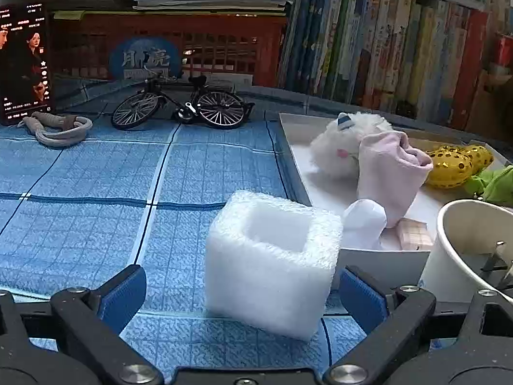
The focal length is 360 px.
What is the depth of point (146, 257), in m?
0.224
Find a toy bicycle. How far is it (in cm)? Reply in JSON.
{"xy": [222, 110], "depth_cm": 46.0}
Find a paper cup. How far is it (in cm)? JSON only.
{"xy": [468, 225], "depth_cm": 15.3}
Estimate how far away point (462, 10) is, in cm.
49.9
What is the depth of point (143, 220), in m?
0.256
